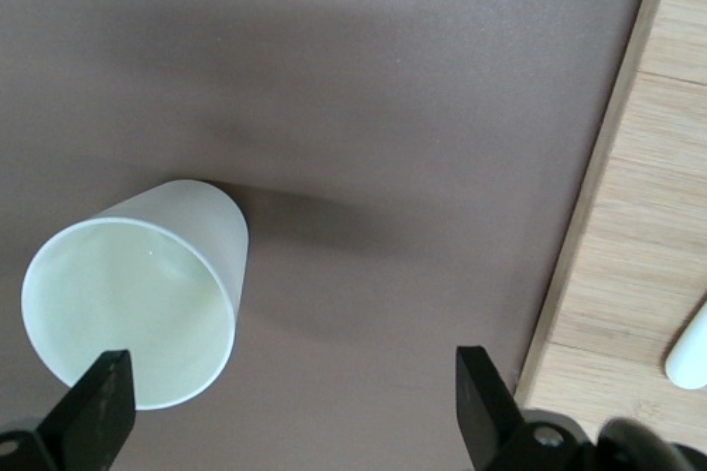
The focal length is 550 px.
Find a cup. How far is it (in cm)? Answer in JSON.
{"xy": [143, 277], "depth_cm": 25.6}
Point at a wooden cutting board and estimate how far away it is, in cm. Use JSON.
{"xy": [673, 200], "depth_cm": 23.7}
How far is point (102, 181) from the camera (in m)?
0.265
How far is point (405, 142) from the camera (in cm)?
25.3
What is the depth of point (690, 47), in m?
0.223
